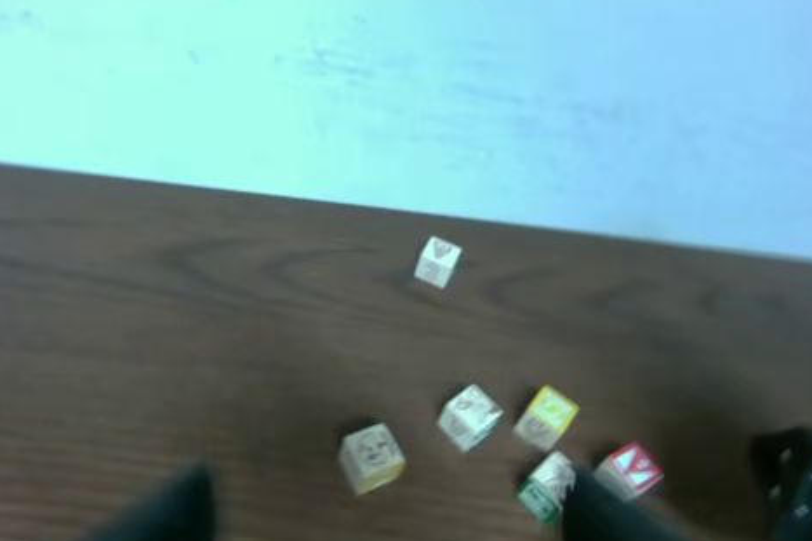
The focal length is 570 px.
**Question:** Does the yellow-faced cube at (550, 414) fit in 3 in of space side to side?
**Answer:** Yep.

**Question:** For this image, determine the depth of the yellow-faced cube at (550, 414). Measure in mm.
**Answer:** Roughly 413 mm.

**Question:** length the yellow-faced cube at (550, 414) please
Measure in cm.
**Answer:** Roughly 4.3 cm.

